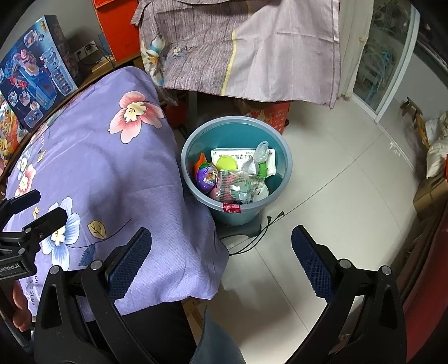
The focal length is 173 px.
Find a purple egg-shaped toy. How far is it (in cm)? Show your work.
Pixel: (206, 178)
Endpoints: (195, 178), (217, 178)
Apparent size = 217 - 195 = 22 px
True size ~ 4.9 cm
Distance from the camera = focal length * true size / apparent size = 173 * 4.9 / 22 = 38.5 cm
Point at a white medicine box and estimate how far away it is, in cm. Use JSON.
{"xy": [224, 155], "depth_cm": 43.3}
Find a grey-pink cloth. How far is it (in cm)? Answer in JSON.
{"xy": [252, 47], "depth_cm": 45.6}
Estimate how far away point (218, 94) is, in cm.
52.7
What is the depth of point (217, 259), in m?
0.266
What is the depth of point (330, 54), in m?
0.311
